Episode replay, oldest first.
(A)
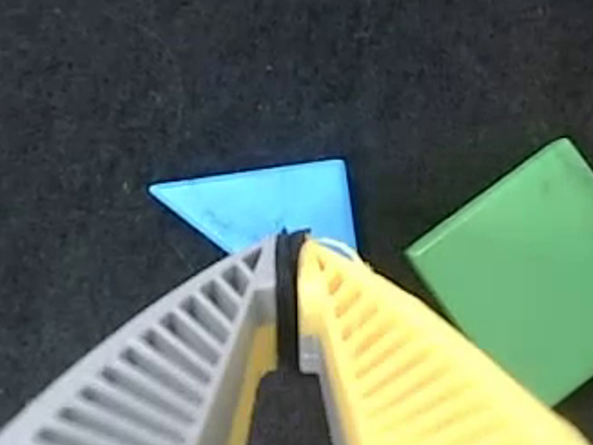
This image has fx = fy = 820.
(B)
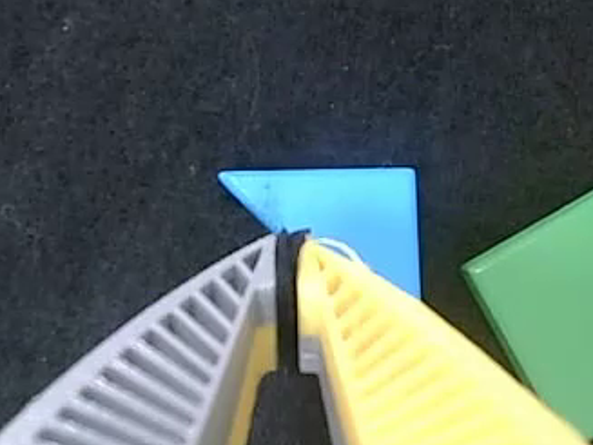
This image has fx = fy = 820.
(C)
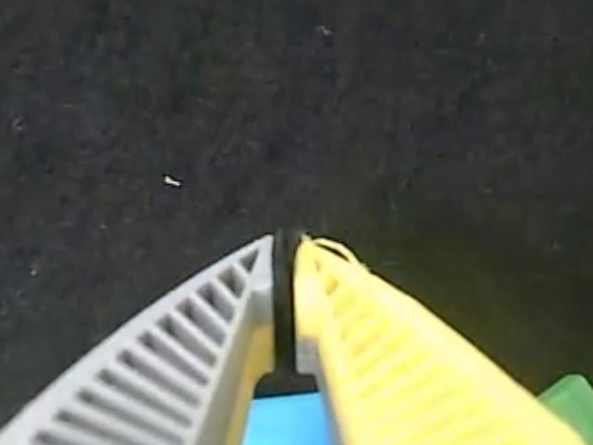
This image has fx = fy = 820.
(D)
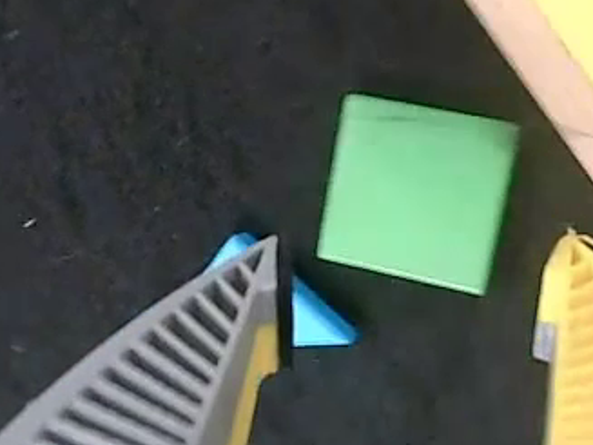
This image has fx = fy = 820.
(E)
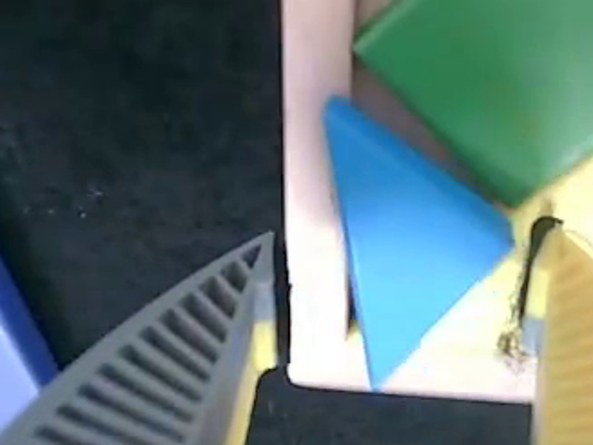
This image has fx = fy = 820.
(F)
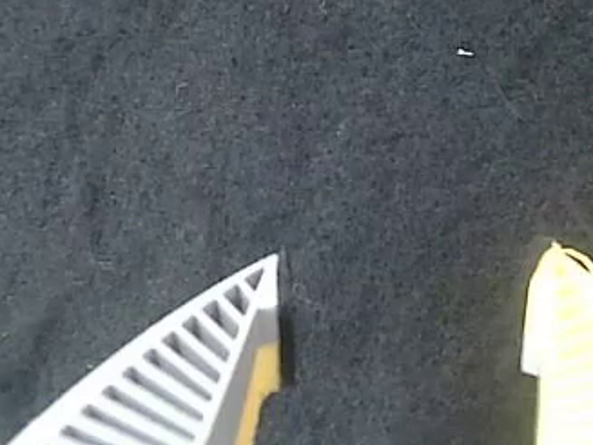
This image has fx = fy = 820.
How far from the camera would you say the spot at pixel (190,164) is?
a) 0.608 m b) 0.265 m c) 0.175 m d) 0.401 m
c

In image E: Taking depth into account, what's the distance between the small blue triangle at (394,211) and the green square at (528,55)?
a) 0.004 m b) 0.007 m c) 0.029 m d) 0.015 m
c

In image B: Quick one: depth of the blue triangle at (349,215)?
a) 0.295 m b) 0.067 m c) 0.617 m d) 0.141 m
d

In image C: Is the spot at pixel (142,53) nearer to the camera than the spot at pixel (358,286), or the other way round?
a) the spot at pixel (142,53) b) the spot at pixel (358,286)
b

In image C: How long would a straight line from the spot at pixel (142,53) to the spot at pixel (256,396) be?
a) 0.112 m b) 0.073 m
b

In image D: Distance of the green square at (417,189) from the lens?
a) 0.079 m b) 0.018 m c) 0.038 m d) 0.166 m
d

